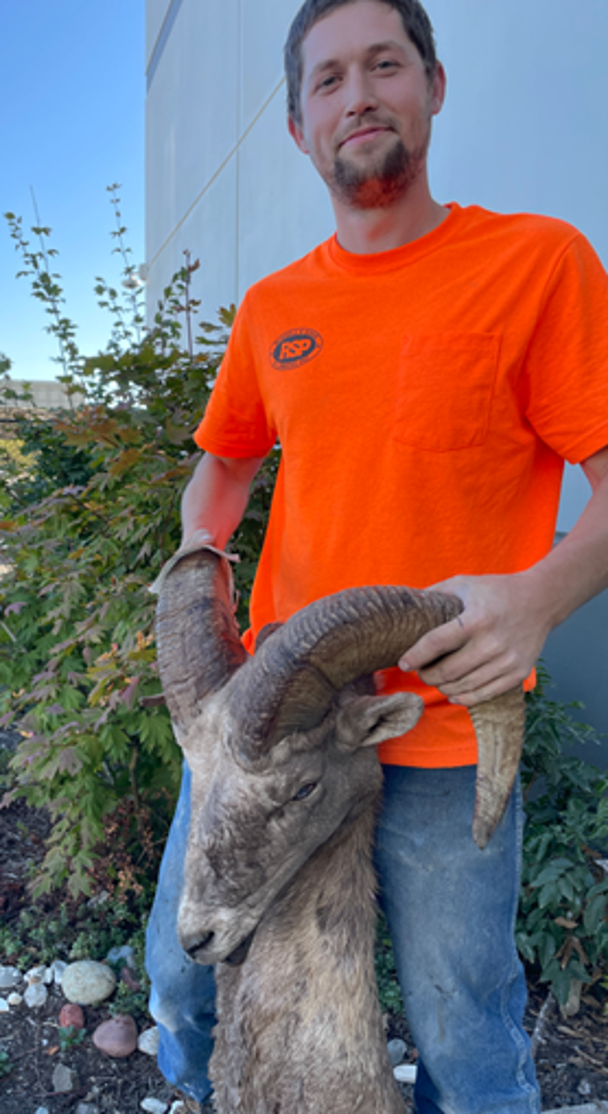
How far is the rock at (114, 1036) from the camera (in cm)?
294.5
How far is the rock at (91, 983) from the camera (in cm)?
320.9
